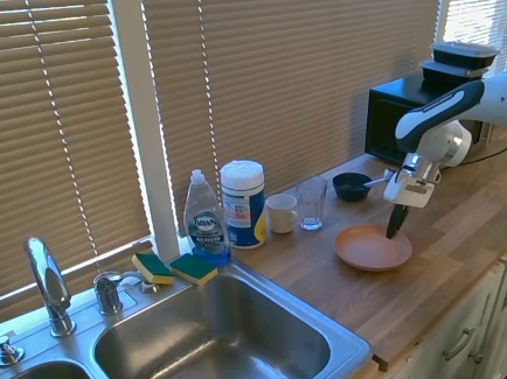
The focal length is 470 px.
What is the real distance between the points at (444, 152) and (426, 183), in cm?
17.0
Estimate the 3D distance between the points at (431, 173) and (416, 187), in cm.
5.5
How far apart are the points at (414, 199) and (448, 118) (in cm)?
30.5
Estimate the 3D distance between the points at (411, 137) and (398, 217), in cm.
25.0
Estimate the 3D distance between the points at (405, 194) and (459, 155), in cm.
16.2
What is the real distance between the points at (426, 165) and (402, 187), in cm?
8.6
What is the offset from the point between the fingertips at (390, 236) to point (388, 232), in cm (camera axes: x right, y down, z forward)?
-0.8, -0.9, -0.6
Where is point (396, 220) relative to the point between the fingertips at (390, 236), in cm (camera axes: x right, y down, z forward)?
0.9, -4.0, -2.7
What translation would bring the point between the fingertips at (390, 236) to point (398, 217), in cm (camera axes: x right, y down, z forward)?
1.3, -4.9, -3.3
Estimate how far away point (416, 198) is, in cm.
121.9
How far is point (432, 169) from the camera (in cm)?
116.0
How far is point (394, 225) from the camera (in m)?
1.219
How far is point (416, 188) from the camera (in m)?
1.200
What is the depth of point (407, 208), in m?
1.218
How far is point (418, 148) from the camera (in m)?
1.052
